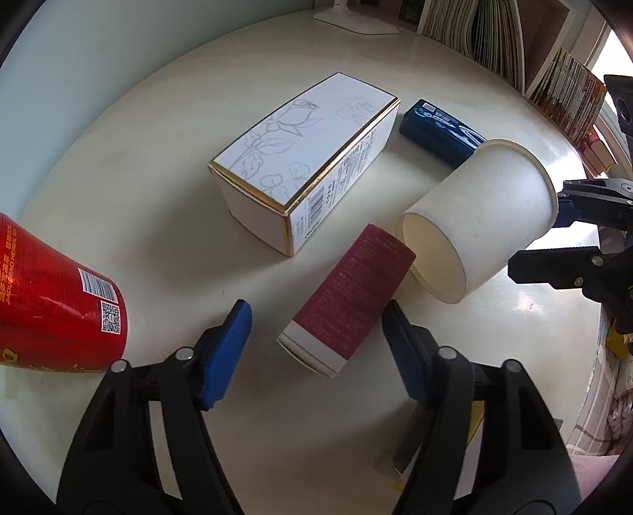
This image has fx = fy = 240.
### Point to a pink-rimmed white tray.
I can't see the pink-rimmed white tray here.

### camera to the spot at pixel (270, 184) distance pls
Approximately 97 mm.

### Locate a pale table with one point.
(150, 166)

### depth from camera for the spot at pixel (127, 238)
That's 136 mm.

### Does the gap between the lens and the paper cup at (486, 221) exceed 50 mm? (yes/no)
yes

